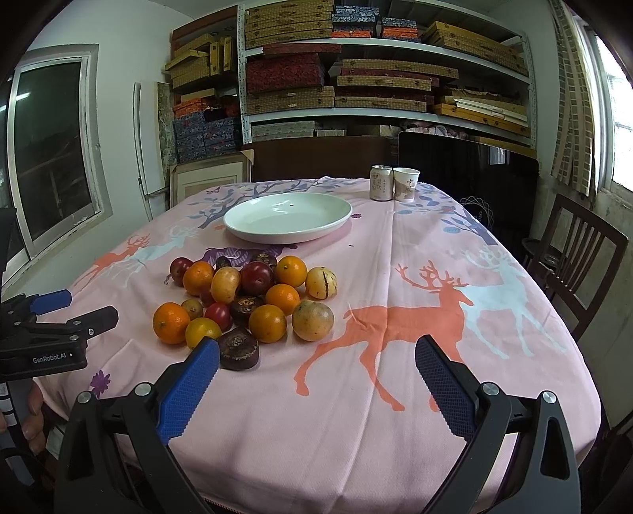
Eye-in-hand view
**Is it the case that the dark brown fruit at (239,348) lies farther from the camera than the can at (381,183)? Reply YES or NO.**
NO

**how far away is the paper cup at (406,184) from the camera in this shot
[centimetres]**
56.6 cm

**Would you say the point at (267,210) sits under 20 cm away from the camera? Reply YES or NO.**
NO

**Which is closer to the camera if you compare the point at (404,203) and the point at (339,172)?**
the point at (404,203)

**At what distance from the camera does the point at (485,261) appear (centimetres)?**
32.6 cm

